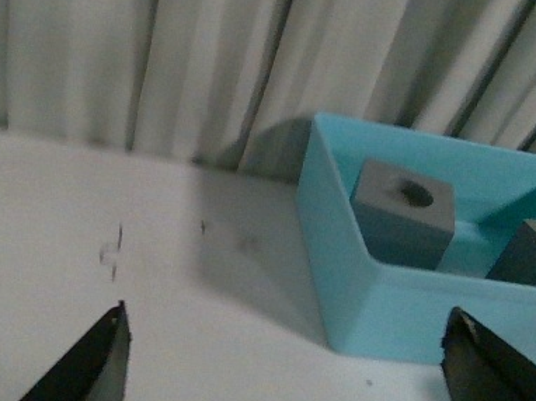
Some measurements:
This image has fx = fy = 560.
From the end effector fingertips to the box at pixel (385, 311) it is 13.2 inches.
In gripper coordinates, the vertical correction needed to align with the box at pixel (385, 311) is 8.3 inches down.
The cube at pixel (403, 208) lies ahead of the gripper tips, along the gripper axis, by 13.3 inches.
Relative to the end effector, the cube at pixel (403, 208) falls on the right.
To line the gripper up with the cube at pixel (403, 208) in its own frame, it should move 5.8 inches right and 7.3 inches down.
